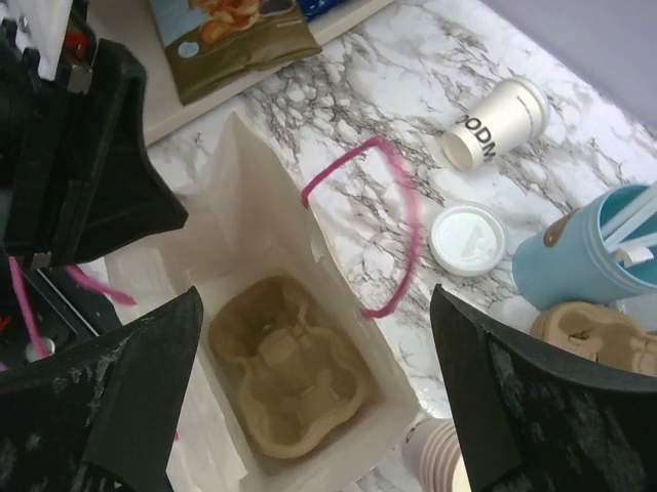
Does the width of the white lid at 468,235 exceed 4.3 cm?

Yes.

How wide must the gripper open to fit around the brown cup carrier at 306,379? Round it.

My estimate is 10 cm.

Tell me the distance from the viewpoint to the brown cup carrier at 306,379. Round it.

Roughly 37 cm.

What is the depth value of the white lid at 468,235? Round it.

It's about 50 cm away.

